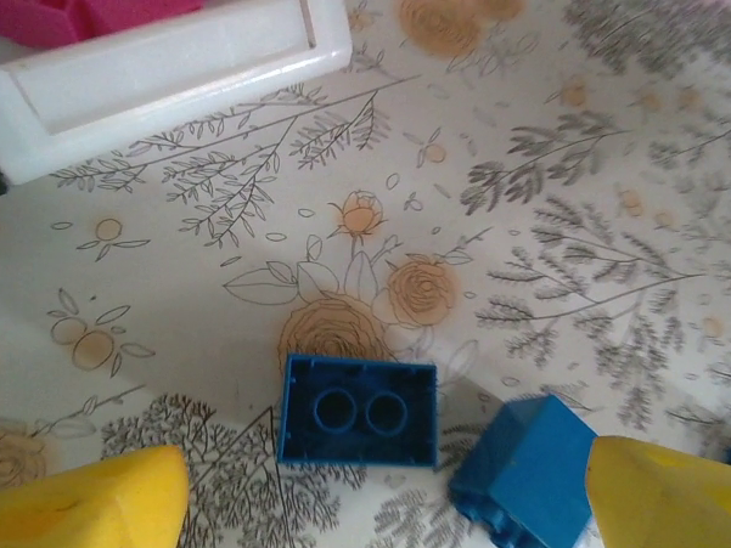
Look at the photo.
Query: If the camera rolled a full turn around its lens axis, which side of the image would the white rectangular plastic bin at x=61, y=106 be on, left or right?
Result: left
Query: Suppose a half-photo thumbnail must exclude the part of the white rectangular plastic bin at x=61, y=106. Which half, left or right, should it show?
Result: right
